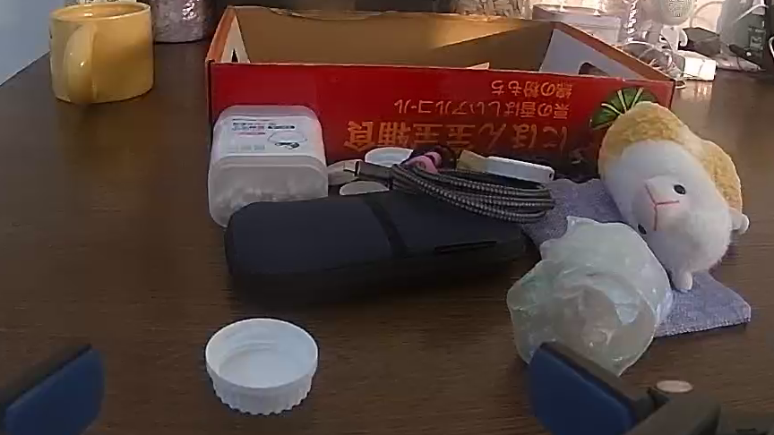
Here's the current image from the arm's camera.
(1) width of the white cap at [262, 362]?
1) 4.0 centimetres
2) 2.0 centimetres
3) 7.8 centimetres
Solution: 1
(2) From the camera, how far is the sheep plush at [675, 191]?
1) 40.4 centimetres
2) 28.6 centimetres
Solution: 2
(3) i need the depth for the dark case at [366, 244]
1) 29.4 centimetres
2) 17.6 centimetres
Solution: 1
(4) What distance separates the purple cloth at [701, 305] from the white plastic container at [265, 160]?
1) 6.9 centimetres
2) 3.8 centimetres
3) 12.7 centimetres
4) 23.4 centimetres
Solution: 4
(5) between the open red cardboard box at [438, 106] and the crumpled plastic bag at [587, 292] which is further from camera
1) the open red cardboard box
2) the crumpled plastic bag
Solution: 1
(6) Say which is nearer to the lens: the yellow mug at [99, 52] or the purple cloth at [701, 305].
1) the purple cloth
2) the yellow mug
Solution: 1
